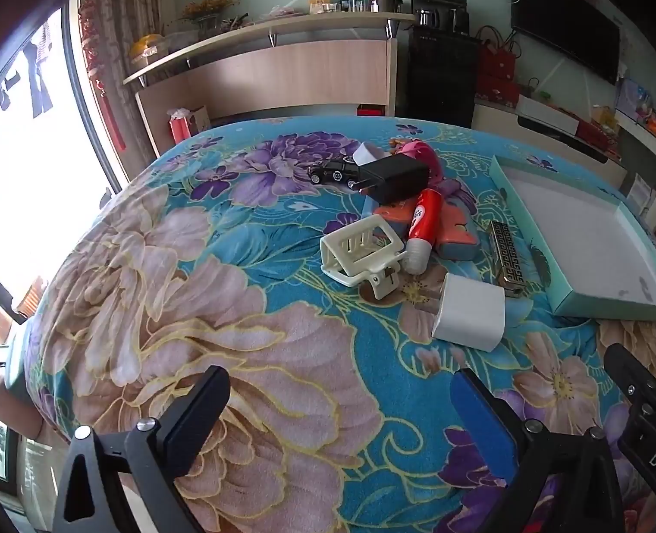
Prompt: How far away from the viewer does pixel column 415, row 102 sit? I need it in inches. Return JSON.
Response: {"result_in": 42.3}

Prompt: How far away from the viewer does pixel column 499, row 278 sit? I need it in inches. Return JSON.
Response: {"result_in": 6.9}

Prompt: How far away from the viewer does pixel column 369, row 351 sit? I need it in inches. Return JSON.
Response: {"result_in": 6.0}

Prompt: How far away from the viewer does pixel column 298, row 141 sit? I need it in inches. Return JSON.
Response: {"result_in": 15.0}

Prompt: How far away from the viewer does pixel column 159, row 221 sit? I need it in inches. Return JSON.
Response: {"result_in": 10.5}

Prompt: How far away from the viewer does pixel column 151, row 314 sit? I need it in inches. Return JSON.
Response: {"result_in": 7.1}

